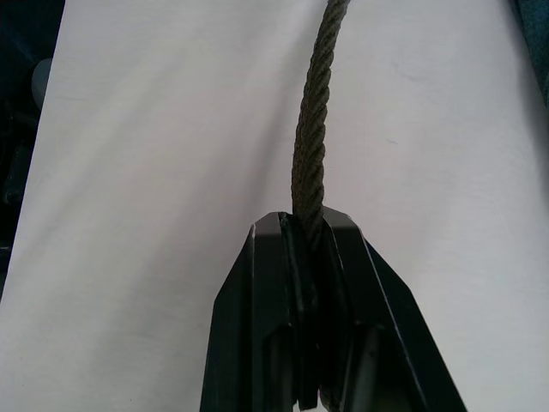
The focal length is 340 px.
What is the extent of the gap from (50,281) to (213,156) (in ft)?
0.32

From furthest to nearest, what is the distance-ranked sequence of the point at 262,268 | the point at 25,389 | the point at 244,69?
1. the point at 244,69
2. the point at 25,389
3. the point at 262,268

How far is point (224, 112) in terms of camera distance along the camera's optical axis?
0.18 meters

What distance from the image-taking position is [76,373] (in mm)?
143

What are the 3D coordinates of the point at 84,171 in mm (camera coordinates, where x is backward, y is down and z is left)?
(-167, -14, 94)

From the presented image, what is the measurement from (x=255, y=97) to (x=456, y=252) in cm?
12.8

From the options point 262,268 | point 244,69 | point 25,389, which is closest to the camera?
point 262,268

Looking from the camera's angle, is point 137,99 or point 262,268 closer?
point 262,268

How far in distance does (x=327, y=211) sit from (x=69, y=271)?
139mm

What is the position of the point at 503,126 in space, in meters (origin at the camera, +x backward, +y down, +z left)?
(-0.175, -0.038, -0.123)

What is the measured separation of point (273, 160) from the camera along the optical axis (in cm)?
17.5

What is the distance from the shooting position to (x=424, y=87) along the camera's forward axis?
18.6cm

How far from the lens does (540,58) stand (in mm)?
182

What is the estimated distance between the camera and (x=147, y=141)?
0.581 ft

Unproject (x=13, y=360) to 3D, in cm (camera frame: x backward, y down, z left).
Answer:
(-14.0, 6.9, 11.0)

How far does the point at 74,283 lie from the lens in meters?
0.16

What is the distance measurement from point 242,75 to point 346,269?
154 mm

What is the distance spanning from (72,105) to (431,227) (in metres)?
0.19

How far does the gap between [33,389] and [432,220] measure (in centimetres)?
19.1

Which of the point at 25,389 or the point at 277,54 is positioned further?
the point at 277,54

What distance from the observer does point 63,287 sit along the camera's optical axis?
0.15m

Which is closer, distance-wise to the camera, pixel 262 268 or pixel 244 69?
pixel 262 268

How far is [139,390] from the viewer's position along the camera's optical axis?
136 mm
